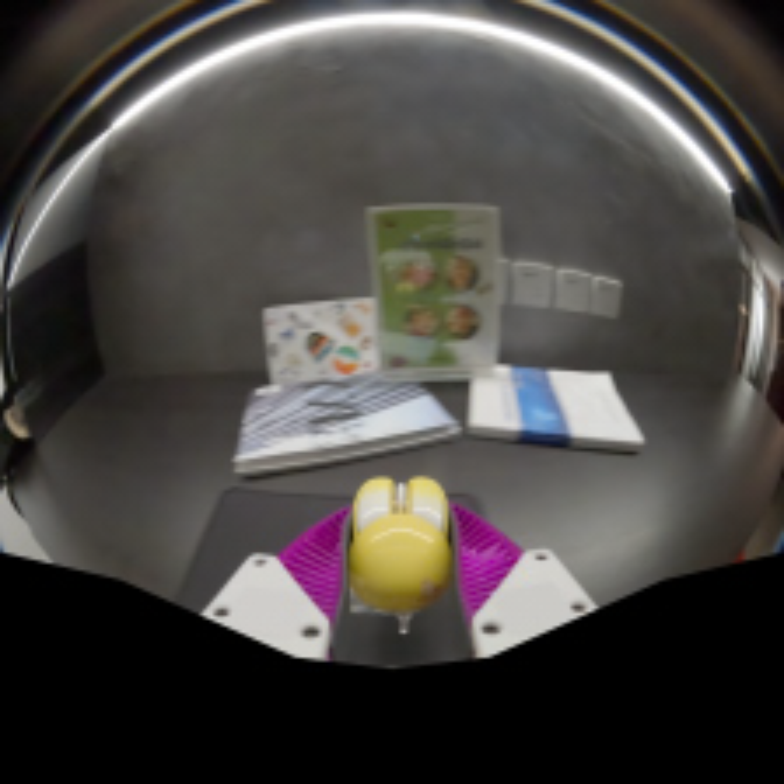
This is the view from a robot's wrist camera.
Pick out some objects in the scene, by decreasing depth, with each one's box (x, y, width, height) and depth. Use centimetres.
- white patterned card: [262, 298, 116, 87]; 57.1 cm
- white wall socket: [497, 259, 17, 45]; 56.1 cm
- white wall socket: [511, 262, 45, 46]; 54.4 cm
- white wall socket: [556, 270, 36, 42]; 54.0 cm
- white wall socket: [592, 276, 31, 42]; 53.9 cm
- white blue book: [469, 364, 175, 88]; 46.2 cm
- striped white book: [234, 378, 228, 98]; 45.4 cm
- black mouse pad: [175, 486, 308, 182]; 28.0 cm

